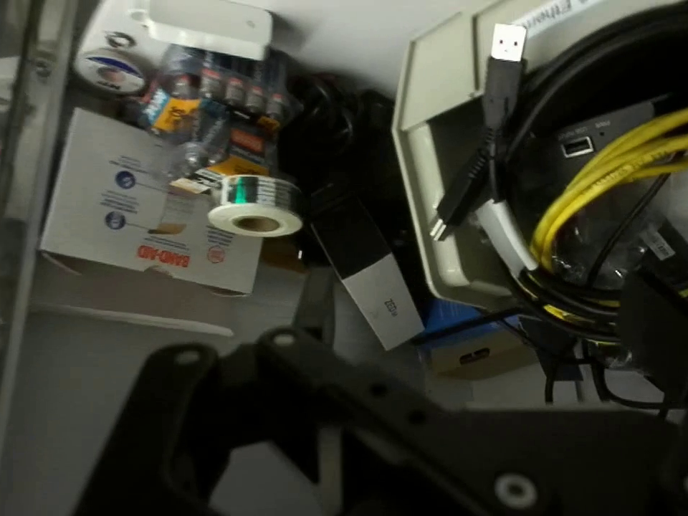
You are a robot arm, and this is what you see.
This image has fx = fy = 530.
Question: Point (x=454, y=130) closer than point (x=345, y=63)? Write 1 for yes and 0 for no.
Answer: 1

Question: Point (x=438, y=33) — depth in millimetres? Just the number.
Answer: 311

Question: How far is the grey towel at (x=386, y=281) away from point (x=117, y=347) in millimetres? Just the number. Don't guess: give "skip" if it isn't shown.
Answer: skip

